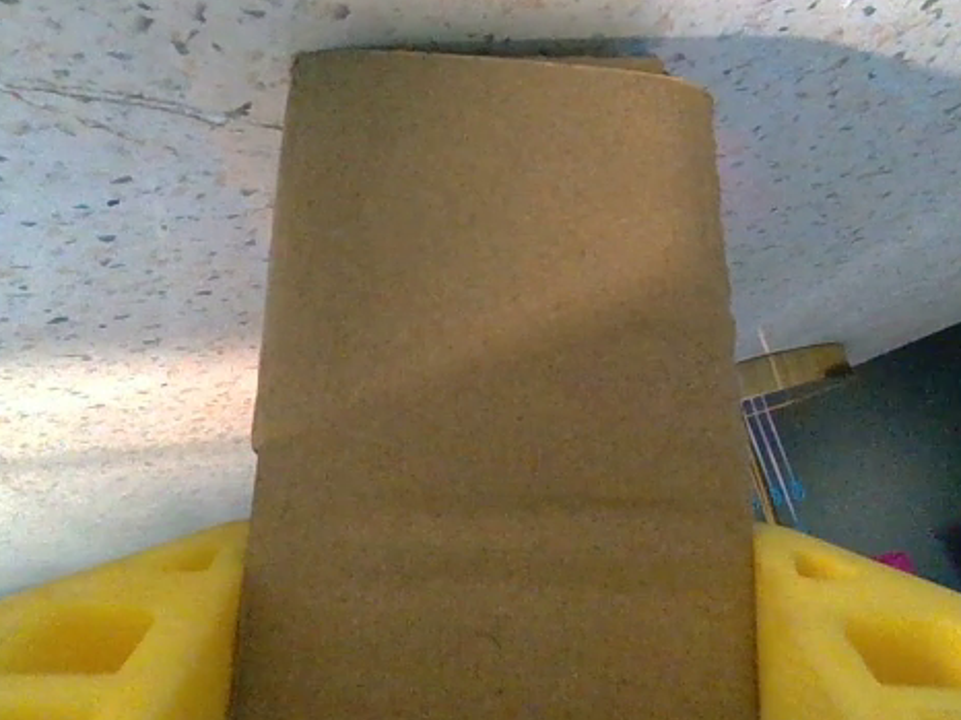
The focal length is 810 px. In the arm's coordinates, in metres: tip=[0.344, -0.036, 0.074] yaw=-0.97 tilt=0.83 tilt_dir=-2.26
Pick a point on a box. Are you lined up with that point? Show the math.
Box: pixel (489, 399)
Going straight down, the gripper lands at: (369, 90)
Error right in the picture ≈ 0.004 m
Error up in the picture ≈ 0.019 m (measured parallel to the ground, though from here the point appears below the landing spot)
Picture right, in the arm's axes = (cos(yaw), sin(yaw)) = (cos(-0.97), sin(-0.97)) = (0.565, -0.825)
Picture up, in the arm's axes = (-sin(yaw), cos(yaw)) = (0.825, 0.565)
Move = error right × picture right + error up × picture up = 0.004 × (0.565, -0.825) + 0.019 × (0.825, 0.565) = (0.018, 0.007) m
Goal = tip + move = (0.344, -0.036) + (0.018, 0.007) = (0.362, -0.029) m
Length of the move = √(0.018² + 0.007²) = 0.019 m
Lined up (within 0.02 m)? 0.019 < 0.02, so yes
